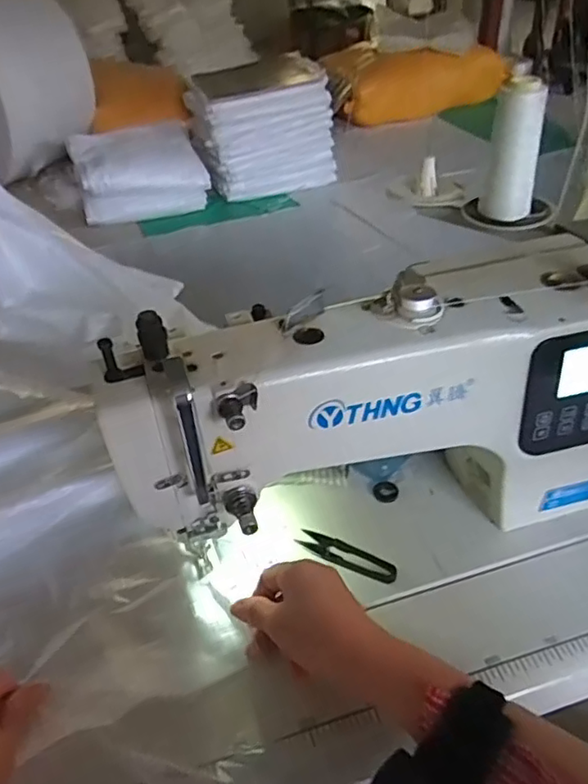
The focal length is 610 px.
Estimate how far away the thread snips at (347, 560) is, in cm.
55.4
